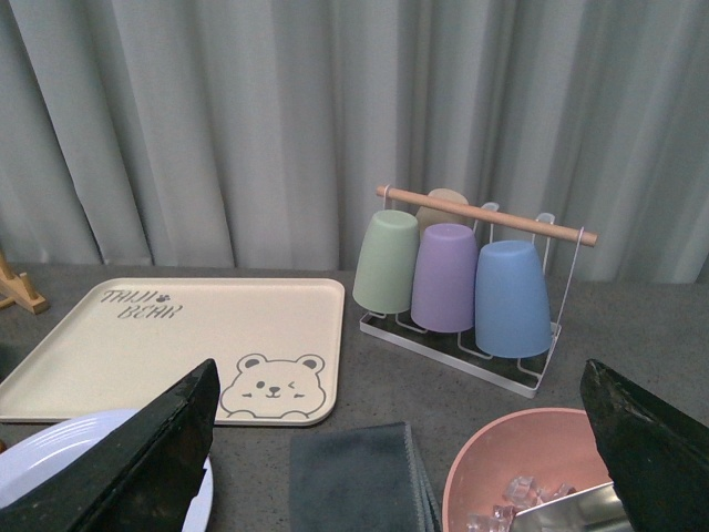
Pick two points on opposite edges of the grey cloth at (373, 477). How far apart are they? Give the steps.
True span ≈ 12.0 cm
Edge pixels: (290, 477), (428, 477)
Apparent span = 428 − 290 = 138 px
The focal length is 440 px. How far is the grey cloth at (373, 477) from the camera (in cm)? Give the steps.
Distance from the camera = focal length × true span / apparent span = 440 × 12.0 / 138 = 38.3 cm
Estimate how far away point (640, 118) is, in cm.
58.6
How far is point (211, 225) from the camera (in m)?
0.69
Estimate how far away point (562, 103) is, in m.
0.59
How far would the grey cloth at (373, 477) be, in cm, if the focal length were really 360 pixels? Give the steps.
Distance from the camera = focal length × true span / apparent span = 360 × 12.0 / 138 = 31.3 cm
